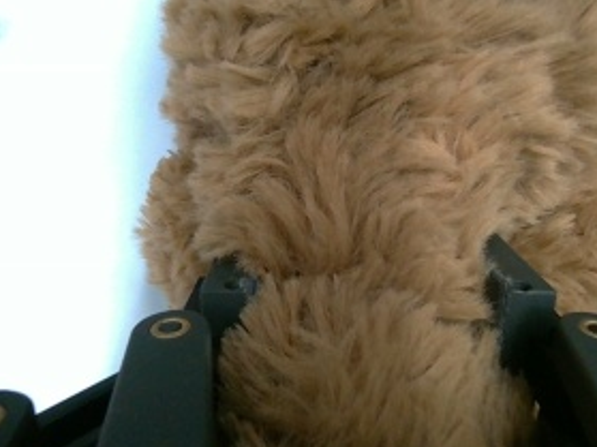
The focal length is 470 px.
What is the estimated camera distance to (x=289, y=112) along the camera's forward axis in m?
0.09

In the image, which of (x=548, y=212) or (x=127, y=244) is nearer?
(x=548, y=212)

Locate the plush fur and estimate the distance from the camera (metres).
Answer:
[373, 240], 0.085 metres

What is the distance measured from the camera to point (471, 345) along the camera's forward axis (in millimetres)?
77

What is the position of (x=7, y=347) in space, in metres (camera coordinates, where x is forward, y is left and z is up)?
(0.195, 0.120, -0.051)

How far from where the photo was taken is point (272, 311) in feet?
0.26

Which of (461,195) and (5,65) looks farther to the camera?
(5,65)

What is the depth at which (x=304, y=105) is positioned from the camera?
94 mm

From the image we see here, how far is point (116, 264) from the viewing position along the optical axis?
0.20 m

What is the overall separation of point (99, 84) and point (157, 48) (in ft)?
0.10

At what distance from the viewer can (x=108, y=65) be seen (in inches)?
8.63

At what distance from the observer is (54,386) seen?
191 mm

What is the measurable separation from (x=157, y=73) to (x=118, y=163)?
46 millimetres

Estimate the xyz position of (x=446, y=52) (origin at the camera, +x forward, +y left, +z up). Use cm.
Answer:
(9.1, -3.0, 3.4)

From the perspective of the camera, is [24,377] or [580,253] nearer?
[580,253]

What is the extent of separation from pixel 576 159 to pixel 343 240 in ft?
0.18

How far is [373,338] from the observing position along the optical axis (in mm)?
76

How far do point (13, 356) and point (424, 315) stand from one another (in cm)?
18.5
